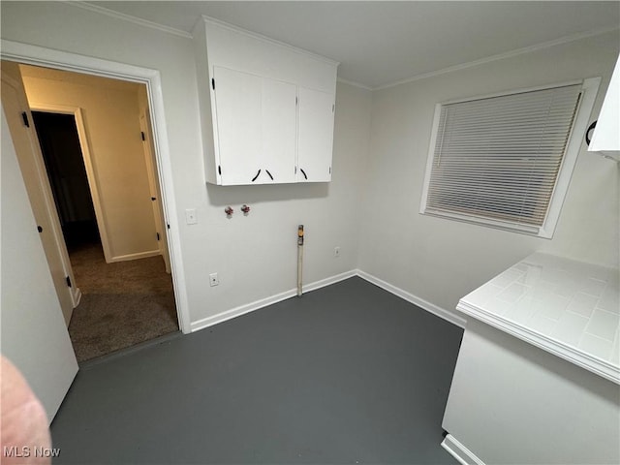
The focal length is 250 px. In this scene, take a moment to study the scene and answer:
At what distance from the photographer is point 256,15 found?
57.6 inches

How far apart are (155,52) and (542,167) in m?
2.78

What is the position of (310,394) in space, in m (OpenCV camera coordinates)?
(0.00, 1.09, 1.65)

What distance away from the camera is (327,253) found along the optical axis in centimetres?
302

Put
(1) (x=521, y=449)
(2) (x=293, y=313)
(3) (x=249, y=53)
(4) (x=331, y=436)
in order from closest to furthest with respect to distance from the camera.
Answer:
(1) (x=521, y=449) → (4) (x=331, y=436) → (3) (x=249, y=53) → (2) (x=293, y=313)

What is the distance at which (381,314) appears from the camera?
2529 millimetres

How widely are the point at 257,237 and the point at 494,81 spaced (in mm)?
2348

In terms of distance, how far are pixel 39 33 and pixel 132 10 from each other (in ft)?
1.59

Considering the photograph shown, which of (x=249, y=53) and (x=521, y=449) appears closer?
(x=521, y=449)

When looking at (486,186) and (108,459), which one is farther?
(486,186)

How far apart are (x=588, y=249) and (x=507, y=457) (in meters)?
1.41

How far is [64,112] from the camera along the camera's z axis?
293 cm

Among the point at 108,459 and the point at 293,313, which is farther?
the point at 293,313

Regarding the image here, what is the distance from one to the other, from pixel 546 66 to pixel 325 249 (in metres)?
2.35

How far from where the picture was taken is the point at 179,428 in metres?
1.41

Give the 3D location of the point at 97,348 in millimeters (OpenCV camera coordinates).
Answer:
(-1694, 922, 1957)

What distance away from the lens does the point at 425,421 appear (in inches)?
58.5

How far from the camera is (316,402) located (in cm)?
159

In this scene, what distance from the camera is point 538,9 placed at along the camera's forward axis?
1306 mm

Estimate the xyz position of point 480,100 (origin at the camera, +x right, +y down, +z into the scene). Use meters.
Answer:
(1.39, -1.08, 2.01)

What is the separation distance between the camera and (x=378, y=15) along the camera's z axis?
1.43 meters

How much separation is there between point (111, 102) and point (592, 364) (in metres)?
4.72

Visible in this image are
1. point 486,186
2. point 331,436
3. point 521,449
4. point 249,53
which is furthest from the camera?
point 486,186
